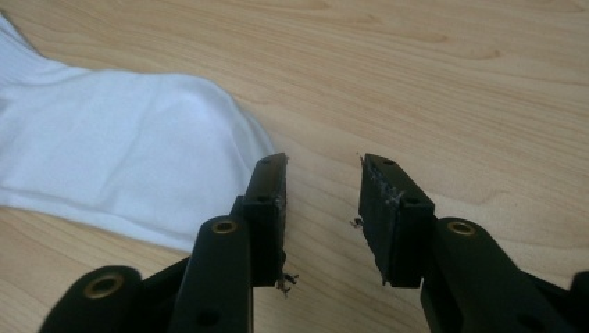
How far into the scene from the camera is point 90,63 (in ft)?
0.65

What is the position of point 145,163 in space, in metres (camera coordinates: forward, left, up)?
(0.164, 0.081, 0.002)

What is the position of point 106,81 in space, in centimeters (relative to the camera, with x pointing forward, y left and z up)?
(18.5, 11.6, 5.2)

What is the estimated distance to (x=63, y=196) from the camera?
0.520 feet

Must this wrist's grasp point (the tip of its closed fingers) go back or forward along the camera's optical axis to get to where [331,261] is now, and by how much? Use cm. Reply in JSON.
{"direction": "forward", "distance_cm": 3.0}

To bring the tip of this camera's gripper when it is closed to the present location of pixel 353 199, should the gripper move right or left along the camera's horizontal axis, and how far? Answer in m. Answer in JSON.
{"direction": "right", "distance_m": 0.022}

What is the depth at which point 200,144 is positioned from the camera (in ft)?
0.54

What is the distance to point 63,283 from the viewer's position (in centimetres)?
14.0

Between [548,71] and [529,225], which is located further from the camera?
[548,71]

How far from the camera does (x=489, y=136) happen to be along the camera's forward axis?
0.552 ft

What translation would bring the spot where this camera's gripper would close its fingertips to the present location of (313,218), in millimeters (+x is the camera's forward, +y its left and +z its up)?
(39, -1, -20)

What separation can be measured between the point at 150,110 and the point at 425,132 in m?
0.16

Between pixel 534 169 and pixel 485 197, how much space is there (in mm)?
33

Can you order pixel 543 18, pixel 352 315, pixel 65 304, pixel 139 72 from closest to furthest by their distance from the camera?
pixel 65 304 → pixel 352 315 → pixel 139 72 → pixel 543 18

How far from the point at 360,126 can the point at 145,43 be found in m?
0.16

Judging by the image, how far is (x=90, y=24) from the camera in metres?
0.21

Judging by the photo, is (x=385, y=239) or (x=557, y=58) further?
(x=557, y=58)

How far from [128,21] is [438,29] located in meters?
0.22

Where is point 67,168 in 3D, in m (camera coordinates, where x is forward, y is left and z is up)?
(0.165, 0.125, -0.001)

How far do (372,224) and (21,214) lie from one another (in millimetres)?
177

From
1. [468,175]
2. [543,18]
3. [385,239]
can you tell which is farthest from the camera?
[543,18]

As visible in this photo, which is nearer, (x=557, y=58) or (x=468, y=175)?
(x=468, y=175)

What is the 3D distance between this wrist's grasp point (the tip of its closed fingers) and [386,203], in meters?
0.04

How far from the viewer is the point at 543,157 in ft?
0.53

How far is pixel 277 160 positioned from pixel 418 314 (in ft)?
0.31

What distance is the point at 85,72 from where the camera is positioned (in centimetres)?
19.4

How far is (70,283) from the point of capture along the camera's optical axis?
0.460ft
